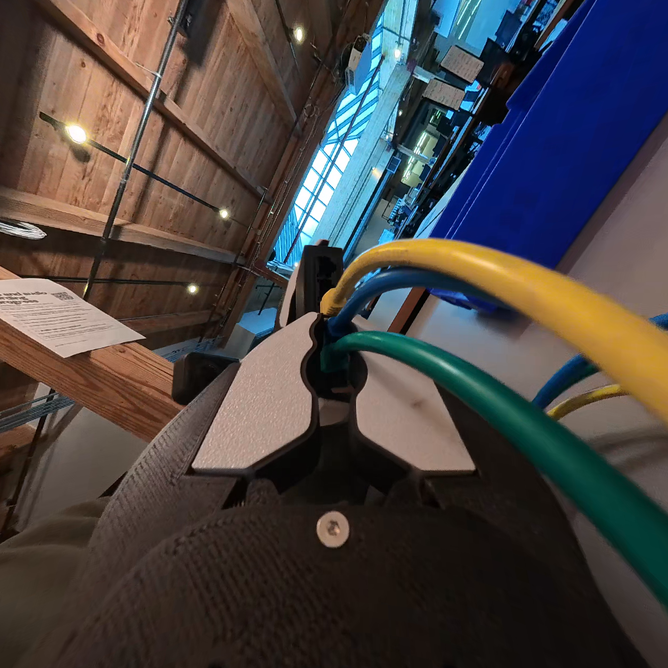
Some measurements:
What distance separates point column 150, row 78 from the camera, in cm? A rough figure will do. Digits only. 226
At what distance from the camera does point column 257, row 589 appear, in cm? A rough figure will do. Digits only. 4
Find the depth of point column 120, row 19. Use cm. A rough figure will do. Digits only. 212
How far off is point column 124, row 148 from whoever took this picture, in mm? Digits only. 2624
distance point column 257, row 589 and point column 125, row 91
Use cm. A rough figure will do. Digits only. 361
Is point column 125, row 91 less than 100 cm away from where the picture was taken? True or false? False
